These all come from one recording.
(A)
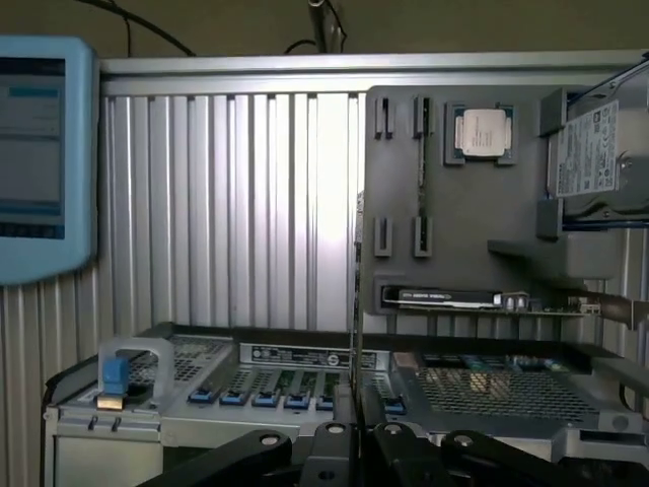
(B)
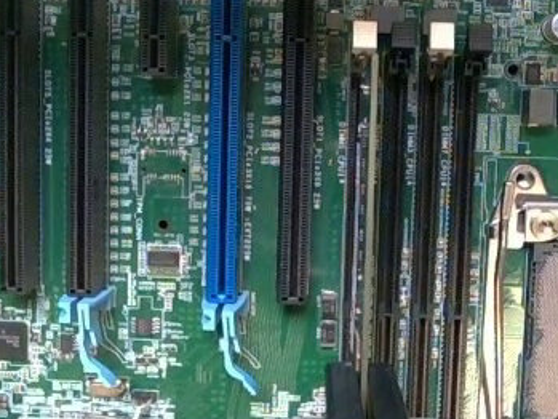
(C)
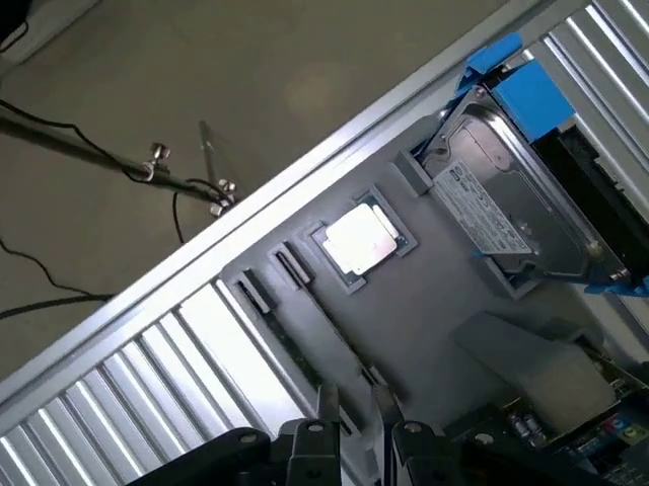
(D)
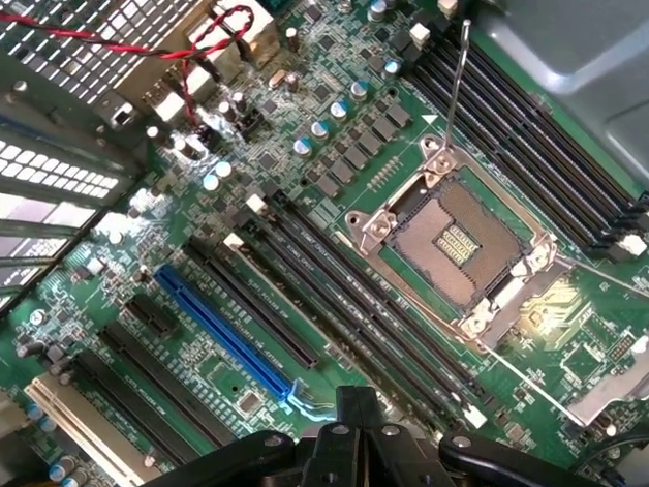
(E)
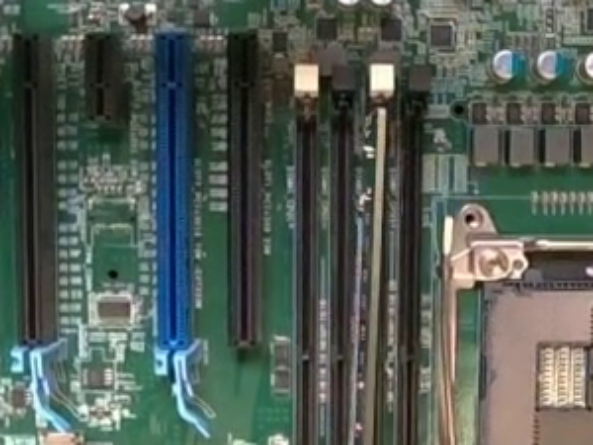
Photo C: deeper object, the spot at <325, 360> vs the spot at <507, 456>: The spot at <325, 360>
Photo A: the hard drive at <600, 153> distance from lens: 0.284 m
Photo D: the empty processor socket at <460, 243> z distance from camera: 0.215 m
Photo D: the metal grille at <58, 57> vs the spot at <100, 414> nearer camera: The metal grille at <58, 57>
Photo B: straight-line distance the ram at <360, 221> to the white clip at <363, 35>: 0.056 m
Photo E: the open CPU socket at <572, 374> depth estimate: 0.235 m
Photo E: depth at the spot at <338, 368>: 0.234 m
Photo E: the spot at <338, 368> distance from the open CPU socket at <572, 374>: 0.071 m
